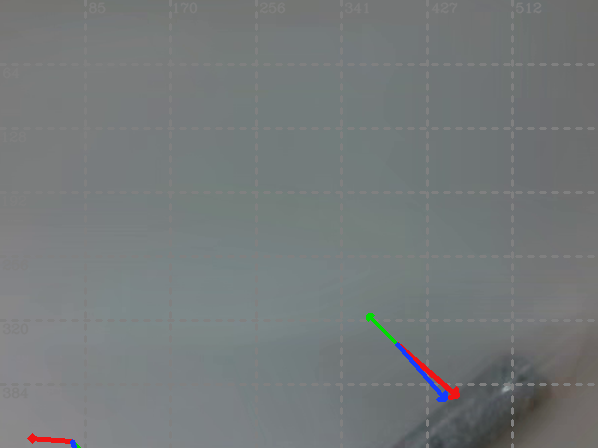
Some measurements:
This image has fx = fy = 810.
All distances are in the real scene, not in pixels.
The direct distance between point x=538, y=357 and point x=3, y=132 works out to 13.9 cm.
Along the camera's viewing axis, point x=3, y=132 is 20.0 cm out.
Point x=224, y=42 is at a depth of 20.4 cm.
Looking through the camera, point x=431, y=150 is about 20.0 cm away.
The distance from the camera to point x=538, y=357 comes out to 19.2 cm.
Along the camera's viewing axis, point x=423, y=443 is 18.1 cm out.
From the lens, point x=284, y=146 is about 20.0 cm away.
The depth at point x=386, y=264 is 19.5 cm.
